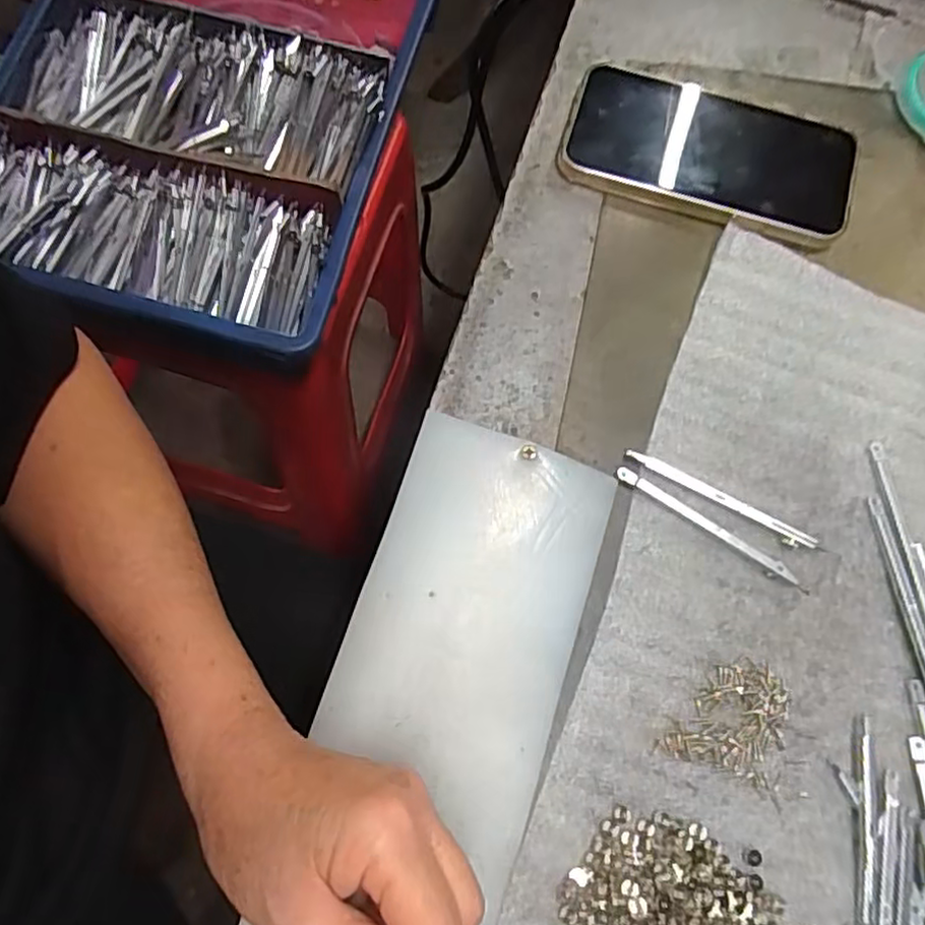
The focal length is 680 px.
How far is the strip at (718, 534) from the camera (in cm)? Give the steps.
Opposite edges: (617, 470), (799, 584)
Physical size across the line of sight: about 9.7 cm
Size in pixels = sqrt((799 - 617)^2 + (584 - 470)^2) = 215 px
Distance = focal length * physical size / size in pixels = 680 * 9.7 / 215 = 30.7 cm
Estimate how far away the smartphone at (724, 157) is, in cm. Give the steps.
Opposite edges: (571, 115), (851, 196)
Physical size across the line of sight: about 15.4 cm
Size in pixels = sqrt((851 - 571)^2 + (196 - 115)^2) = 291 px
Distance = focal length * physical size / size in pixels = 680 * 15.4 / 291 = 36.0 cm
